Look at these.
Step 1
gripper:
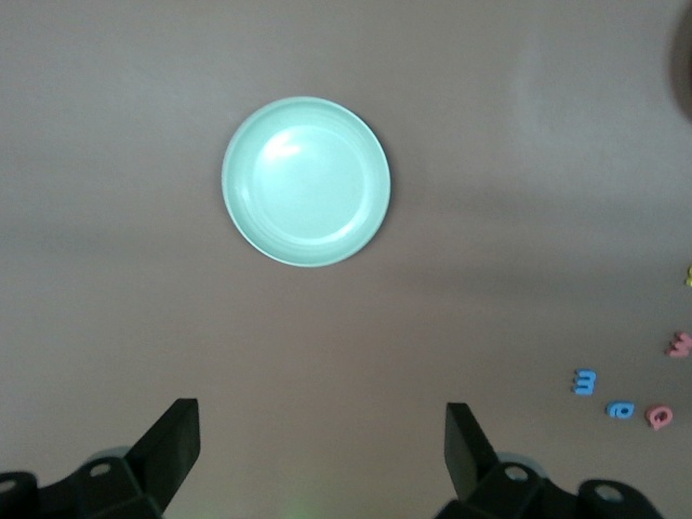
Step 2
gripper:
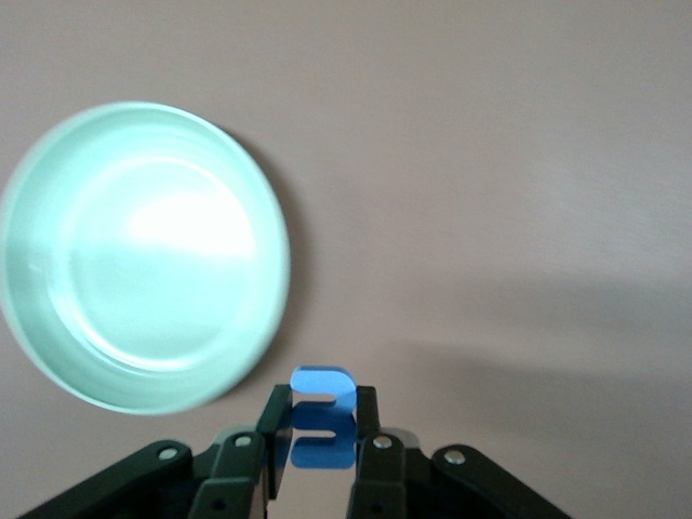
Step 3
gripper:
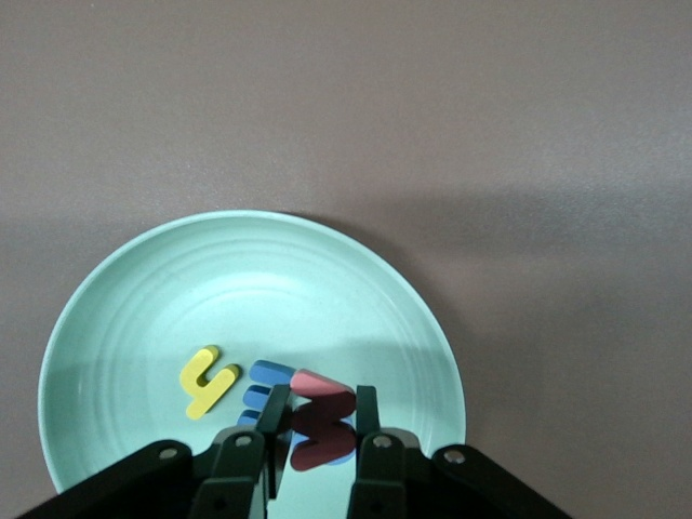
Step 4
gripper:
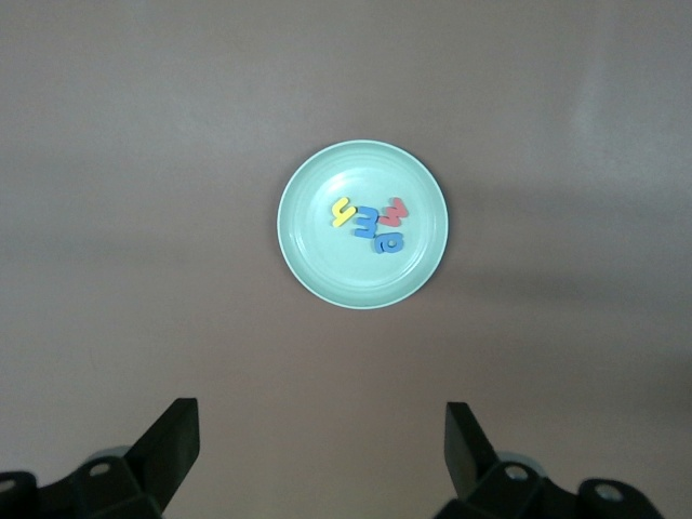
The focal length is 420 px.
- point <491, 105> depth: 0.476 meters
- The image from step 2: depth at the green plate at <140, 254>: 0.290 meters
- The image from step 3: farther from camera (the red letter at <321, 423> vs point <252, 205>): point <252, 205>
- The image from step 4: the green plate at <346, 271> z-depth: 0.529 meters
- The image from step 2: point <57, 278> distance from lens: 0.295 meters
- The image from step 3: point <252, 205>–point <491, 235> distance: 0.120 meters
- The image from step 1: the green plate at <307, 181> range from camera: 0.522 meters
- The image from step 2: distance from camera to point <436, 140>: 0.268 meters
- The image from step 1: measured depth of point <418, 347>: 0.584 meters
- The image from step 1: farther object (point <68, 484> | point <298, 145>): point <298, 145>
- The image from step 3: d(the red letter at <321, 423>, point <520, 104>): 0.170 meters
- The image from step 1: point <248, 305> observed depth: 0.569 meters
